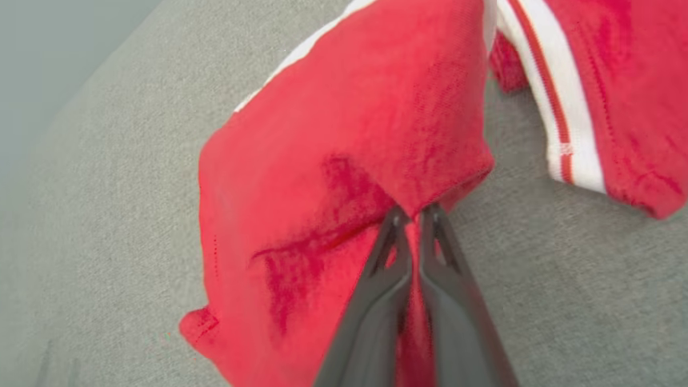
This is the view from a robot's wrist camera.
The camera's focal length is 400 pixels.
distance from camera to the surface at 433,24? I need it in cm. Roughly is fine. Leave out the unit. 9
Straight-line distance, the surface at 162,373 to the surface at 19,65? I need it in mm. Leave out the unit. 767
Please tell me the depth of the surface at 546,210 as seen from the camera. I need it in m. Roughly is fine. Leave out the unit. 0.15
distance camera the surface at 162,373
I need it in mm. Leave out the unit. 248
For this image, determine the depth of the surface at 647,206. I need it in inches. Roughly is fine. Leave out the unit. 4
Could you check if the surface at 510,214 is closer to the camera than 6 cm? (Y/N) N
